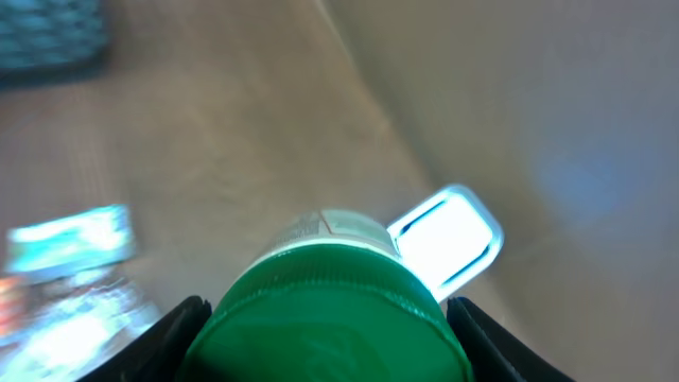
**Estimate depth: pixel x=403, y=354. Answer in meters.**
0.064 meters

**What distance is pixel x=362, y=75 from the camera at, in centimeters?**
56.7 centimeters

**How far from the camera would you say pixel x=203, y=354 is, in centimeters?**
6.6 centimeters

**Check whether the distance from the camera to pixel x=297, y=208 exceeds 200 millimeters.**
yes

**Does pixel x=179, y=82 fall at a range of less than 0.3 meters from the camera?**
no

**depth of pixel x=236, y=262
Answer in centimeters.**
36.1 centimeters

